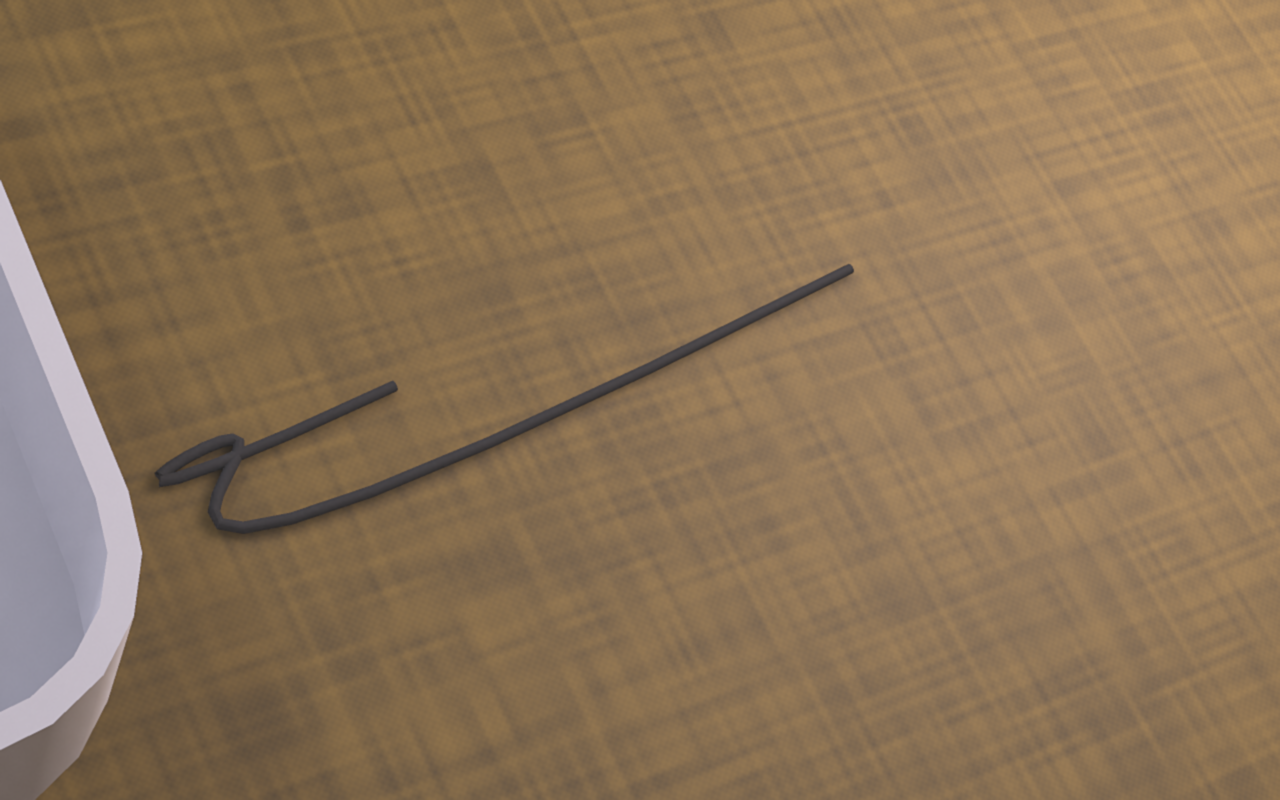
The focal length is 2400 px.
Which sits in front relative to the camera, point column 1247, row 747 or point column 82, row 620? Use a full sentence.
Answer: Point column 1247, row 747 and point column 82, row 620 differ in depth, and the closer of them is point column 82, row 620.
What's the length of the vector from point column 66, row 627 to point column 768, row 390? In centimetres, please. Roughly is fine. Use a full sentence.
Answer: In the real scene, point column 66, row 627 and point column 768, row 390 are separated by 21 centimeters, point to point.
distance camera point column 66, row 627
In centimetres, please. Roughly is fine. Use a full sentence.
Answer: Point column 66, row 627 sits 58 centimeters from the camera.
